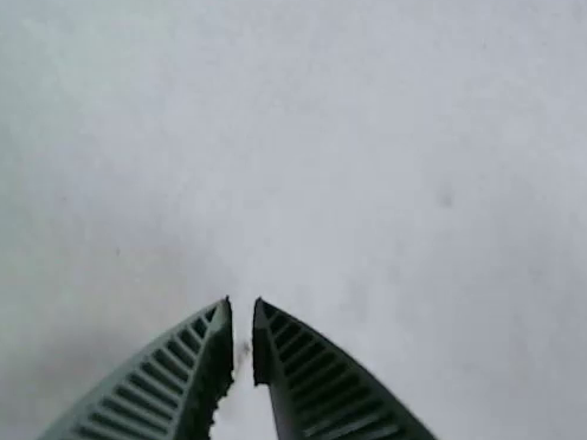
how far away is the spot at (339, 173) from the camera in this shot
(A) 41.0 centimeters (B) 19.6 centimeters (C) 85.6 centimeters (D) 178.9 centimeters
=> (B)
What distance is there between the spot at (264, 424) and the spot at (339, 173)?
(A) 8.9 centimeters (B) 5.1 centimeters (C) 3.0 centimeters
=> (A)
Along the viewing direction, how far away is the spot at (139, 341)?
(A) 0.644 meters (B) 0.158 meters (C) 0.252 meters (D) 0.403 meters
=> (B)
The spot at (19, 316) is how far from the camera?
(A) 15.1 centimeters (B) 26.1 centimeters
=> (A)
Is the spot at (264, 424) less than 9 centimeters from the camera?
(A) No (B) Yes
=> (A)
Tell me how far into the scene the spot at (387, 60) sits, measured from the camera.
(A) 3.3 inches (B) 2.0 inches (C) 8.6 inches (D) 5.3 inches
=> (C)
